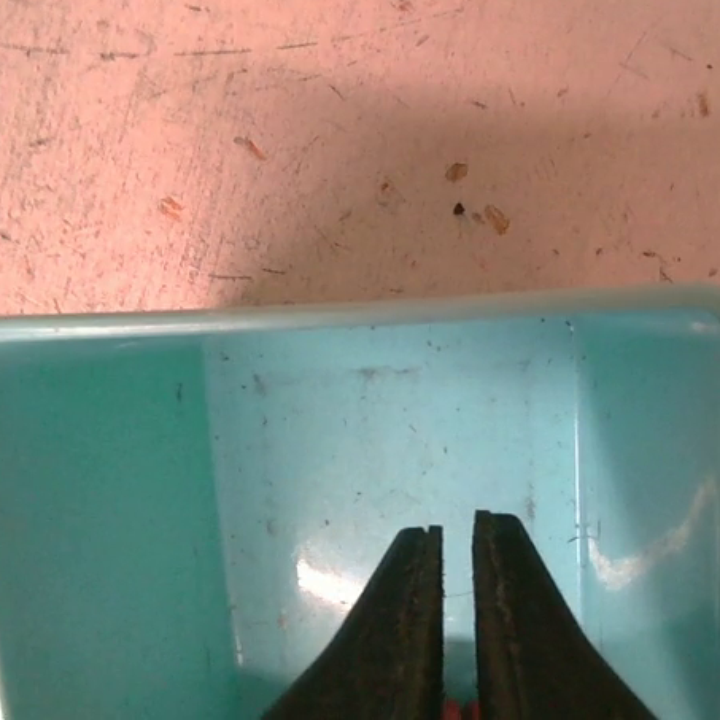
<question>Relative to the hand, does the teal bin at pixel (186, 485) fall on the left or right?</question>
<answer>left</answer>
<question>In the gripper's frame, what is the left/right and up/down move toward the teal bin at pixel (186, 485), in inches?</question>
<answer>left by 2.4 inches; down by 0.9 inches</answer>
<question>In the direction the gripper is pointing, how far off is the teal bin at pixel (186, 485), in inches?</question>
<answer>1.5 inches</answer>
